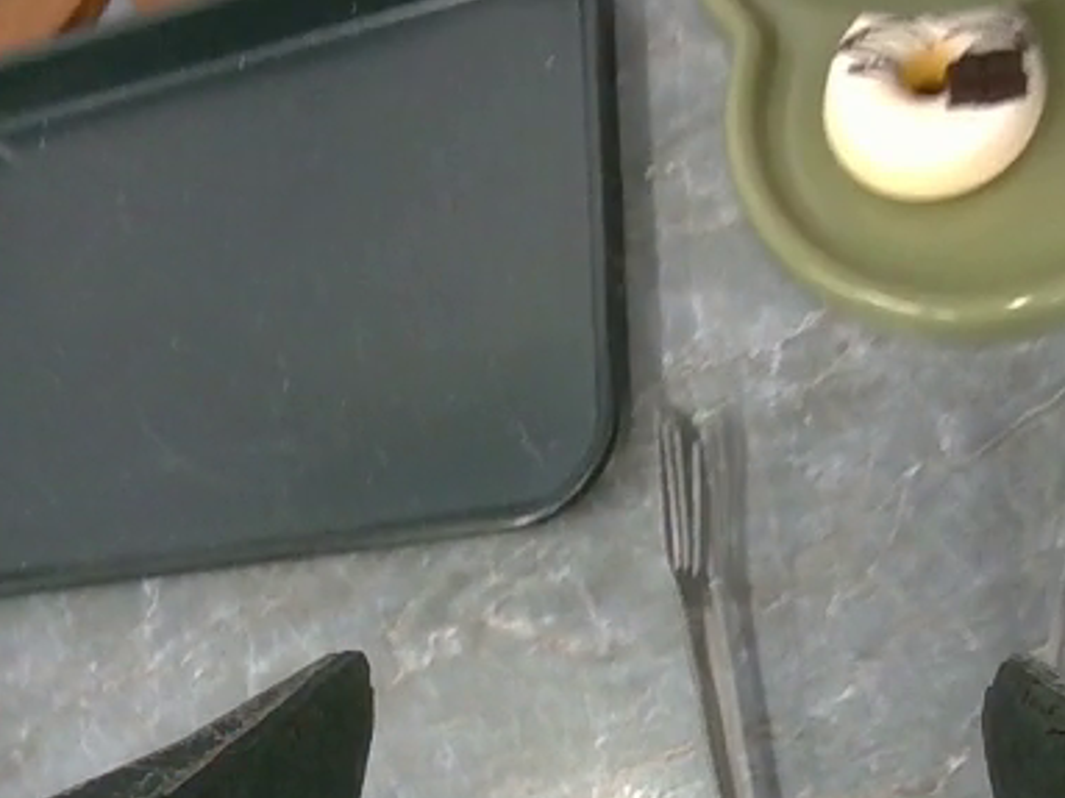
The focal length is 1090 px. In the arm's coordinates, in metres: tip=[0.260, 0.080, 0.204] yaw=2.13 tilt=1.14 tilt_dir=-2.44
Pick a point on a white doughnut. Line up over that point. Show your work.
White doughnut: pixel (930, 98)
Going straight down, the gripper lands at: (873, 751)
Offset right in the picture ≈ 0.033 m
Offset up in the picture ≈ 0.194 m
Picture right, in the arm's axes = (cos(yaw), sin(yaw)) = (cos(2.13), sin(2.13)) = (-0.531, 0.848)
Picture up, in the arm's axes = (-sin(yaw), cos(yaw)) = (-0.848, -0.531)
Move = offset right * picture right + offset up * picture up = 0.033 * (-0.531, 0.848) + 0.194 * (-0.848, -0.531) = (-0.182, -0.075) m
Goal = tip + move = (0.260, 0.080) + (-0.182, -0.075) = (0.078, 0.005) m
Distance to move = sqrt((-0.182)^2 + (-0.075)^2) = 0.197 m
Lined up before the move (within 0.02 m)? 0.197 >= 0.02, so no
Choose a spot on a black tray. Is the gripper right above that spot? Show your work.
Black tray: pixel (243, 273)
Going straight down, the gripper lands at: (873, 751)
Offset right in the picture ≈ -0.240 m
Offset up in the picture ≈ 0.196 m
Picture right, in the arm's axes = (cos(yaw), sin(yaw)) = (cos(2.13), sin(2.13)) = (-0.531, 0.848)
Picture up, in the arm's axes = (-sin(yaw), cos(yaw)) = (-0.848, -0.531)
Move = offset right * picture right + offset up * picture up = -0.240 * (-0.531, 0.848) + 0.196 * (-0.848, -0.531) = (-0.039, -0.308) m
Goal = tip + move = (0.260, 0.080) + (-0.039, -0.308) = (0.221, -0.228) m
Distance to move = sqrt((-0.039)^2 + (-0.308)^2) = 0.310 m
Lined up (within 0.02 m)? 0.310 >= 0.02, so no
